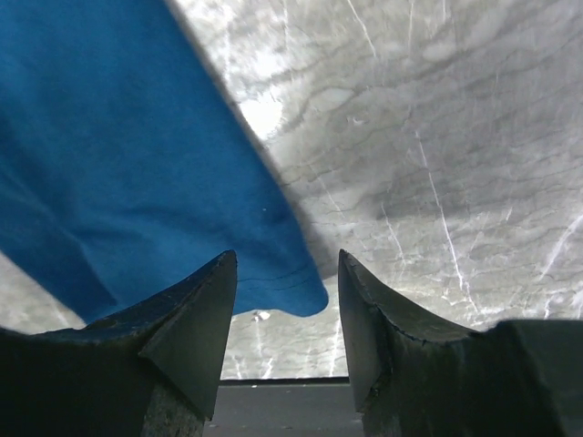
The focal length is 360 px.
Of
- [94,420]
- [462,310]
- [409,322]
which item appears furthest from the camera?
[462,310]

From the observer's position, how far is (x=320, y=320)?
0.705ft

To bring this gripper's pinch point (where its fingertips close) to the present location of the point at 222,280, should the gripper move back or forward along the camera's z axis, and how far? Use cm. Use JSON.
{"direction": "back", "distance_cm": 2.5}

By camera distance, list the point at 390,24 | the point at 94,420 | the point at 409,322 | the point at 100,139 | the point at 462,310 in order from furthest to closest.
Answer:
the point at 462,310
the point at 100,139
the point at 390,24
the point at 409,322
the point at 94,420

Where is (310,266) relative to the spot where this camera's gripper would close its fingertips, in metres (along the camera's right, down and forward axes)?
(0.011, 0.007, 0.033)

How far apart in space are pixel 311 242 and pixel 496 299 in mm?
98

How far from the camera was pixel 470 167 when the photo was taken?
0.139 metres

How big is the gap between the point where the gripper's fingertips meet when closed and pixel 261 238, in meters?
0.030

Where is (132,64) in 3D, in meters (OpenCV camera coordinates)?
(-0.064, -0.059, 0.138)

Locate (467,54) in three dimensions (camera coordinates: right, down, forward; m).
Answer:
(0.055, -0.053, 0.116)

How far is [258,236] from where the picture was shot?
0.175 meters

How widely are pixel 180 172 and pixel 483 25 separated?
13.0cm

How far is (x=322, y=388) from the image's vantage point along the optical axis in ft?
0.856

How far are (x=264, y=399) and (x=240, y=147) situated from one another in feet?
0.732

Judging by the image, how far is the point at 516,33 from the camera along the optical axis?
110 millimetres

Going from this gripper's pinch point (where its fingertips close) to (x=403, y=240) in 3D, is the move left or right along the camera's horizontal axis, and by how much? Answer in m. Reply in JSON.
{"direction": "right", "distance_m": 0.054}

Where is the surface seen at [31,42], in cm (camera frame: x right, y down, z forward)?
(-10.5, -6.9, 14.0)

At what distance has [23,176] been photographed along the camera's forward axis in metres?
0.180

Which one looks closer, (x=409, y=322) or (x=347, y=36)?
(x=409, y=322)

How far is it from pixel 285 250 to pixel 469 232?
0.278 feet

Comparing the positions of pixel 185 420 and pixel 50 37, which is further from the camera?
pixel 50 37

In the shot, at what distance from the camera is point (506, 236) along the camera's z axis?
155mm

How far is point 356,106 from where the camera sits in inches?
5.24

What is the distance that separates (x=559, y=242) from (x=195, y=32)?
169 millimetres

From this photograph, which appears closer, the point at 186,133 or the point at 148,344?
the point at 148,344

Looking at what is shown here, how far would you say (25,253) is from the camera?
0.725 ft

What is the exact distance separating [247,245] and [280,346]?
9.5 centimetres
